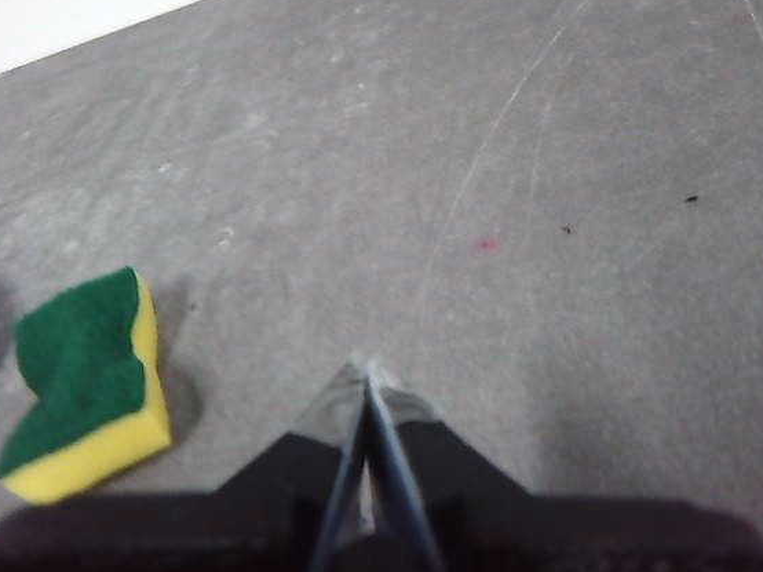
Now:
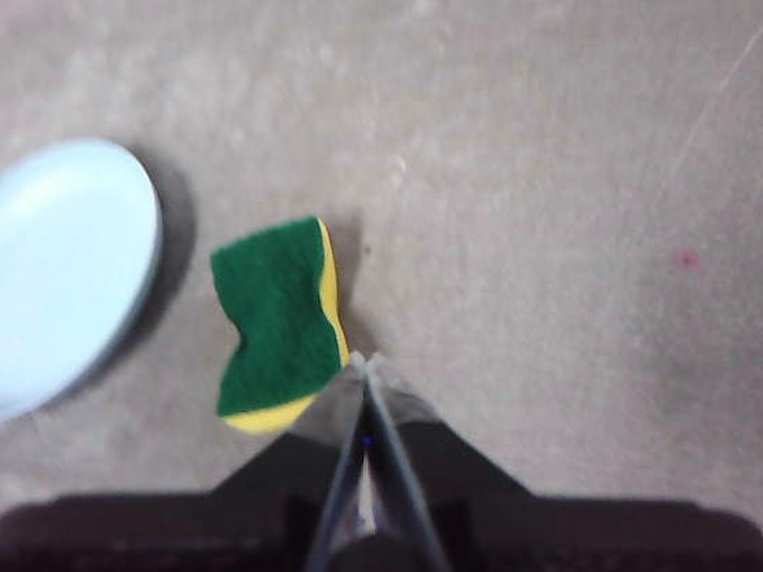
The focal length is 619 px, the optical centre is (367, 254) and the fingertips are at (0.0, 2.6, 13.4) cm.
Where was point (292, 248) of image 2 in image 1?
[103, 296]
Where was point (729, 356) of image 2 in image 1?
[534, 305]
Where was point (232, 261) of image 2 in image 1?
[35, 321]
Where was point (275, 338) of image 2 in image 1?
[72, 379]
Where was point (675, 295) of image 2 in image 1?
[478, 272]
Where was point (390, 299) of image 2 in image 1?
[213, 342]
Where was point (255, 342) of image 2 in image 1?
[50, 390]
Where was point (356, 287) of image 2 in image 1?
[178, 340]
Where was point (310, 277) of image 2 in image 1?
[121, 321]
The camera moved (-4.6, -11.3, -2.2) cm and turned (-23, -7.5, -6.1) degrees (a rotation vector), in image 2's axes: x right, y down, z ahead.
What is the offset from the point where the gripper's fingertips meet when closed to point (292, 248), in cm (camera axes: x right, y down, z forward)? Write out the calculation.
Same point in image 1: (103, 296)
Lens distortion: small
Without the rotation = (103, 296) rotated by (23, 7.5, 6.1) degrees = (192, 18)
Parallax in y = 18 - 248 = -230 px
Pixels from centre = 18 - 254 = -236 px
Depth = (focal length * move down - pixels from centre * move ahead) / parallax = (619 * (-11.3) - (-236) * (-2.2)) / (-230) = (-6994.7 - 519.2) / (-230) = -7513.9 / (-230) = 32.7 cm
Right of the camera = (x - centre x) * depth / focal length = (292 - 367) * 32.7 / 619 = -4.0 cm
Down from the camera = (y - centre y) * depth / focal length = (248 - 254) * 32.7 / 619 = -0.3 cm
From the fingertips = (right, down, depth) - fingertips = (-4.0, -0.3, 32.7) - (0.0, 2.6, 13.4) = (-4.0, -2.9, 19.3) cm
Is that point where the fingertips would close? no
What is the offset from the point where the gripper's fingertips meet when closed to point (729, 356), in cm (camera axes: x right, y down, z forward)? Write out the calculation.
Same point in image 1: (534, 305)
Lens distortion: small
Without the rotation = (534, 305) rotated by (23, 7.5, 6.1) degrees = (642, 70)
Parallax in y = 70 - 356 = -286 px
Pixels from centre = 70 - 254 = -184 px
Depth = (focal length * move down - pixels from centre * move ahead) / parallax = (619 * (-11.3) - (-184) * (-2.2)) / (-286) = (-6994.7 - 404.8) / (-286) = -7399.5 / (-286) = 25.9 cm
Right of the camera ≈ 15.0 cm
Down from the camera ≈ 4.2 cm
From the fingertips = (right, down, depth) - fingertips = (15.0, 4.2, 25.9) - (0.0, 2.6, 13.4) = (15.0, 1.6, 12.5) cm
Is that point where the fingertips would close? no
